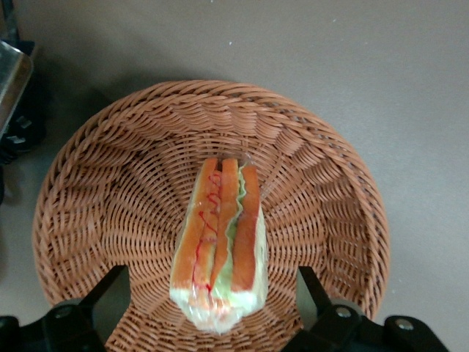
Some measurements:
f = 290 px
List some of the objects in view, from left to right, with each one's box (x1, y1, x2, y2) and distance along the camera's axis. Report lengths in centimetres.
brown wicker basket: [33, 81, 389, 351], 26.6 cm
wrapped sandwich: [170, 158, 267, 333], 15.1 cm

